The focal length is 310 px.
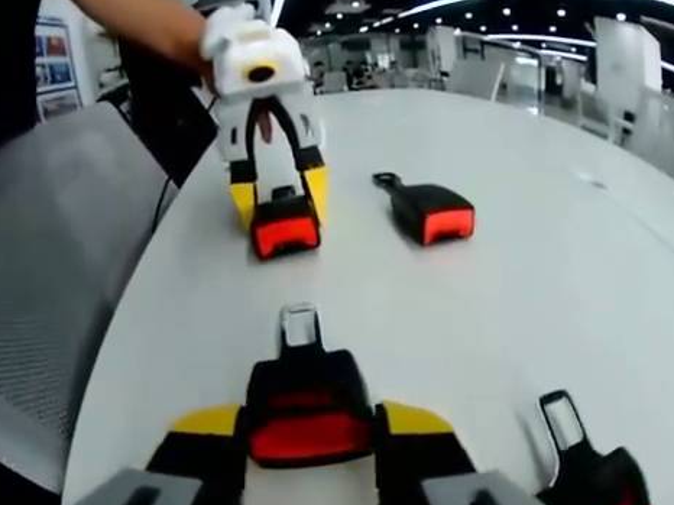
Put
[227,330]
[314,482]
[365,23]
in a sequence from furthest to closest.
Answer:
1. [365,23]
2. [227,330]
3. [314,482]

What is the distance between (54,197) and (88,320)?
12.5cm

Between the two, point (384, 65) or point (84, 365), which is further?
point (384, 65)

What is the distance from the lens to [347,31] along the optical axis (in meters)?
5.075

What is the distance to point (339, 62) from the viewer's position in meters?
5.407

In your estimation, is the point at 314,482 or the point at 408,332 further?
the point at 408,332

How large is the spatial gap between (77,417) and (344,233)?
25.1 cm

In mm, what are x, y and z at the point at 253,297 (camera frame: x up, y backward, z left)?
(-30, -195, 55)

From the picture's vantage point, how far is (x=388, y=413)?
0.320ft

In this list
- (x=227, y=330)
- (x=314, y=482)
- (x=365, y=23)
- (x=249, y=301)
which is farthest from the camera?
(x=365, y=23)

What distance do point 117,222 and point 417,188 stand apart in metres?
0.314

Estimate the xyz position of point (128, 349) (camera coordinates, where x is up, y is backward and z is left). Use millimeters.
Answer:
(-63, -160, 137)

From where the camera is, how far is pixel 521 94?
4310mm

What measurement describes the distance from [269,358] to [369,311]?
0.063m

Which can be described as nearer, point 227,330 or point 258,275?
point 227,330

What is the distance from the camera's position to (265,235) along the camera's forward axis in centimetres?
21.4

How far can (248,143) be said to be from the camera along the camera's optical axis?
25.3 cm

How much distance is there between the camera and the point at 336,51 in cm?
529.6

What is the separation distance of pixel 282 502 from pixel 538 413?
4.80 inches

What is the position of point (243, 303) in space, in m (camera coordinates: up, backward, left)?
(-0.033, -0.192, 0.061)

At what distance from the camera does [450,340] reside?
15.2cm

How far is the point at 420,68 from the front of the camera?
511.8 cm

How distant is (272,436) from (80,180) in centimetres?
32.0
